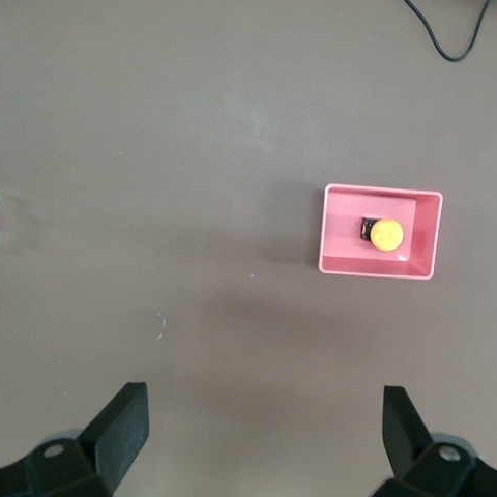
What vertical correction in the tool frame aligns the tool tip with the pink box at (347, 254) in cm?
0.7 up
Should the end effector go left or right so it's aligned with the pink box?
right
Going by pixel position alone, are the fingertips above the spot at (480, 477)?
yes
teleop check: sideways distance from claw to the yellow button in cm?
11.9 to the right
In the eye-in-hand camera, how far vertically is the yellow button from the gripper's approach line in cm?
4.7 up
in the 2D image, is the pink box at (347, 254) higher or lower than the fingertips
higher
